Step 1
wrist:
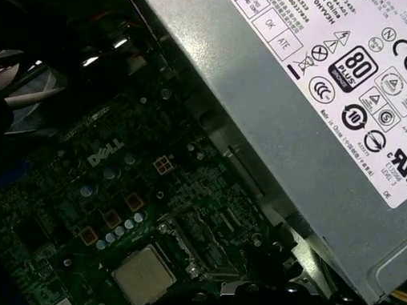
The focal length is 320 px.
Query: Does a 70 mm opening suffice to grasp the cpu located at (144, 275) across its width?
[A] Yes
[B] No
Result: [A]
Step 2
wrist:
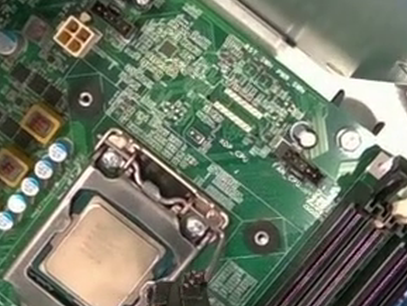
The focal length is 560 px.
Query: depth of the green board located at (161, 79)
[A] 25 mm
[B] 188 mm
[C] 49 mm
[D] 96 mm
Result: [B]
